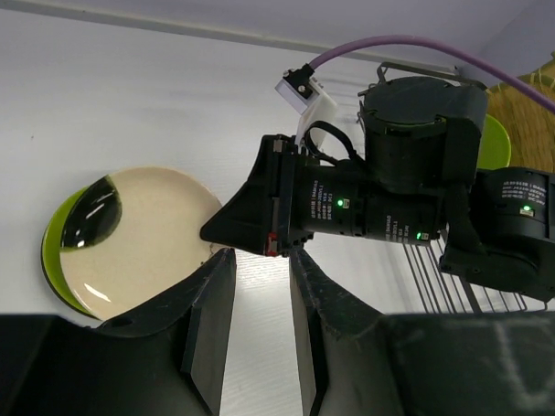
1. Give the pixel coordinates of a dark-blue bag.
No dark-blue bag in view, so I can't say.
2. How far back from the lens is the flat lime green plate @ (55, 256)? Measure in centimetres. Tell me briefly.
I'd say 33.0 cm.
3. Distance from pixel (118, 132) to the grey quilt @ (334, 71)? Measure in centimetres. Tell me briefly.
I can't spot any grey quilt.
